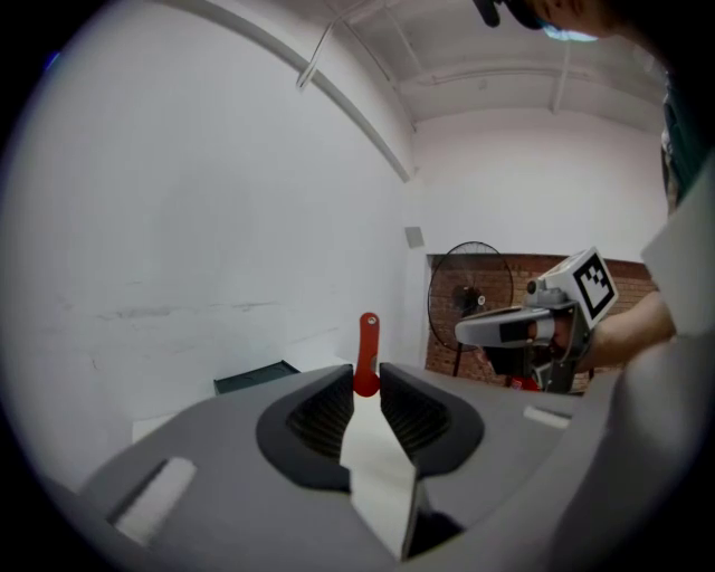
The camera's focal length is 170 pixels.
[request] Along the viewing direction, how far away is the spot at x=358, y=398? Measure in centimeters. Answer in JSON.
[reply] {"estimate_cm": 48.0}
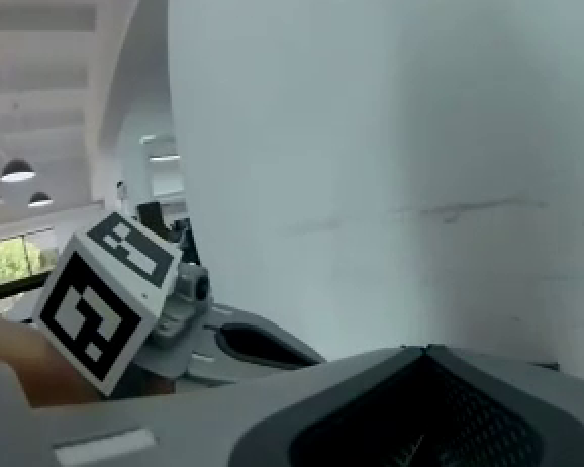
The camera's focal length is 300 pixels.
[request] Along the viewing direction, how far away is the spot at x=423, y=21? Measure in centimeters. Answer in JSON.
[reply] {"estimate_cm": 30.1}
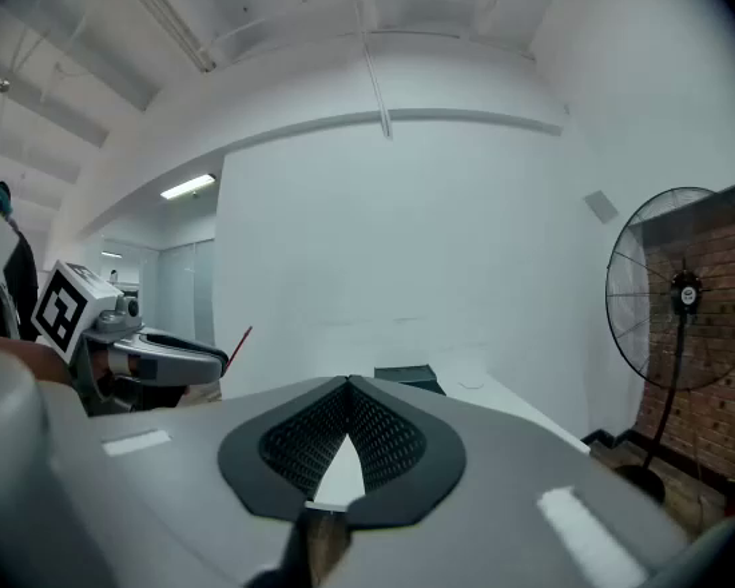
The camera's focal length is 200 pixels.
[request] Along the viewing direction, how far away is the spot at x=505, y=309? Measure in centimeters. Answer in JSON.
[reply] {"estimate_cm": 86.0}
